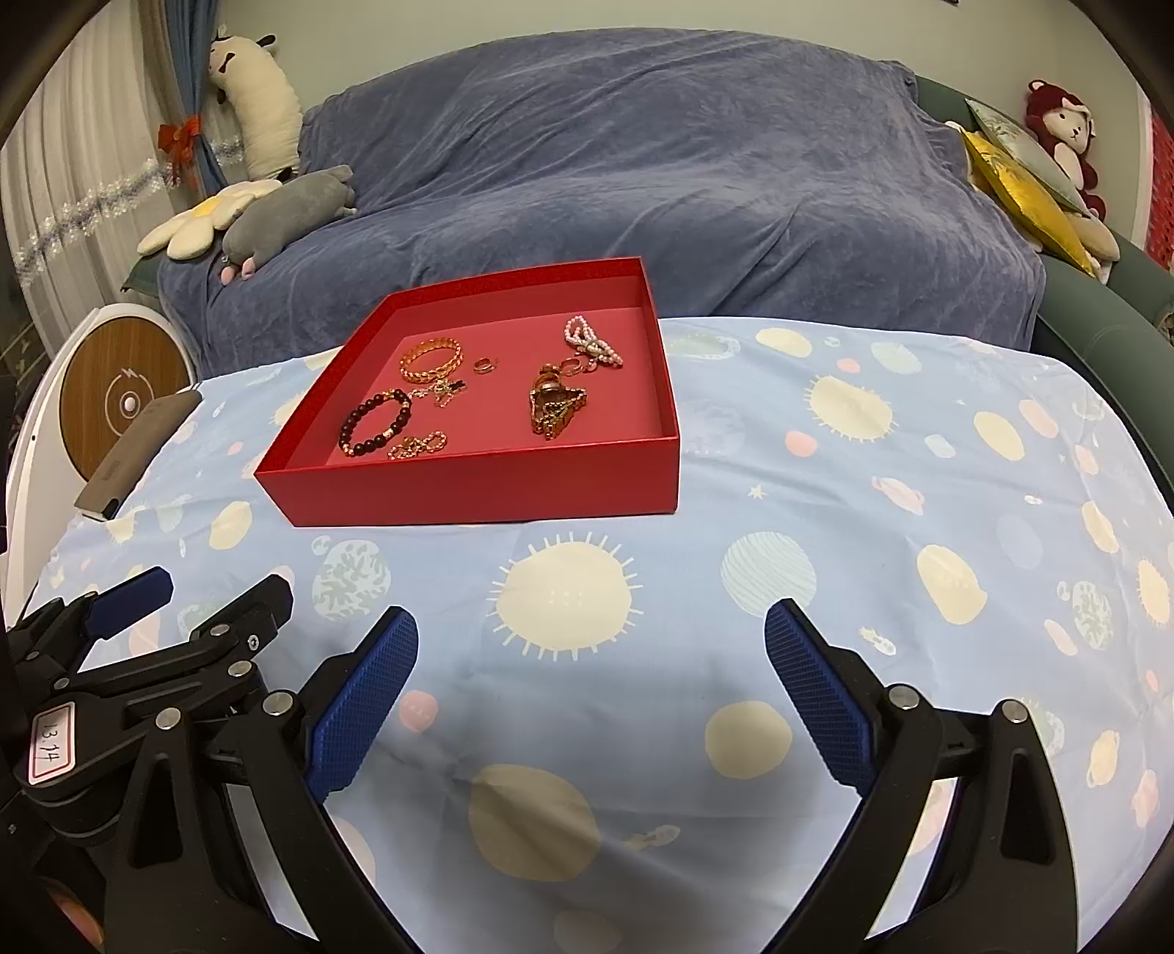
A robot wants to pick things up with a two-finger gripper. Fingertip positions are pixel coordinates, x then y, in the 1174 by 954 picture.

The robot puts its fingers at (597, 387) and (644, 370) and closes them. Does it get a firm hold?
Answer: No

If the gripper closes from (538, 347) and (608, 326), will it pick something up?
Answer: Yes

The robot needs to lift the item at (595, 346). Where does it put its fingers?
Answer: [[566, 356], [610, 341]]

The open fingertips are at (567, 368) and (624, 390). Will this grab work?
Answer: No

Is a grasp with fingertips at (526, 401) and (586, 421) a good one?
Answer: Yes

